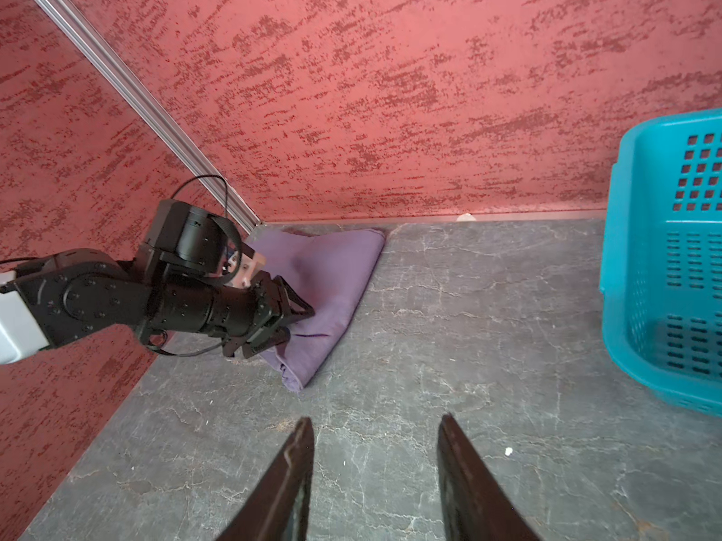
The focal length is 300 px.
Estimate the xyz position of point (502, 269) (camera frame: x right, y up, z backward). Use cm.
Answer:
(18.7, 0.1, -39.5)

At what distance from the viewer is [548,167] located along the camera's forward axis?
1.254 ft

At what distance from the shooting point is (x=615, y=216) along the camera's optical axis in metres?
0.25

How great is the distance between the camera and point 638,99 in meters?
0.29

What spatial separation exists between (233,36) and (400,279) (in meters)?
0.41

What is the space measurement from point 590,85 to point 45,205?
2.715 feet

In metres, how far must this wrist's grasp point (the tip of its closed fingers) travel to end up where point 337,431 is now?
0.30

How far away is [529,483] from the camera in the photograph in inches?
10.17

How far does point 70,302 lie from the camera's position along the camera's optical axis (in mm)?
257

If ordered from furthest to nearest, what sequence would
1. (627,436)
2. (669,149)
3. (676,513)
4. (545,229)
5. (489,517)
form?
(545,229) > (669,149) > (627,436) > (676,513) > (489,517)

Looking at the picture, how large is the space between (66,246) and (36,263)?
397 millimetres

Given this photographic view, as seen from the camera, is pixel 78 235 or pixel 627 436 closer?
pixel 627 436

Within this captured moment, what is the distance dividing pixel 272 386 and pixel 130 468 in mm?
268

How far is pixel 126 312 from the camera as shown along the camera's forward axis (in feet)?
0.94

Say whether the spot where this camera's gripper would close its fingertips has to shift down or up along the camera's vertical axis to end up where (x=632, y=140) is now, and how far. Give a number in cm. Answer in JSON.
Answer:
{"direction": "up", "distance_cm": 16.8}

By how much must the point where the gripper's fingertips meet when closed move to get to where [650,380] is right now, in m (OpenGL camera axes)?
(0.171, -0.013, -0.083)

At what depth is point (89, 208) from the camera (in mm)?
594

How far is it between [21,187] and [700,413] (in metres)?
0.92

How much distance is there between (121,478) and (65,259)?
39.6 centimetres

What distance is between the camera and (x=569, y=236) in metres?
0.38

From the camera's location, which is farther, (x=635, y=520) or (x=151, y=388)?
(x=151, y=388)

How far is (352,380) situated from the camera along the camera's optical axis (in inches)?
15.84

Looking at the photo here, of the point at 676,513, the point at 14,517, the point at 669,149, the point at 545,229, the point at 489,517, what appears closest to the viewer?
the point at 489,517

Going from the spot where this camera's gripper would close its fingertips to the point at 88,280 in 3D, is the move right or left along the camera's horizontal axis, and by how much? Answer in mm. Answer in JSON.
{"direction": "left", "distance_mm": 234}

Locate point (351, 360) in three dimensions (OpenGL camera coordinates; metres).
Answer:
(-0.012, -0.115, -0.420)

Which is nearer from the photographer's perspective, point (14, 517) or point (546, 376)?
point (546, 376)

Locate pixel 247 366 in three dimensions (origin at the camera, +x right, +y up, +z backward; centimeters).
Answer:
(-18.6, -14.7, -51.0)
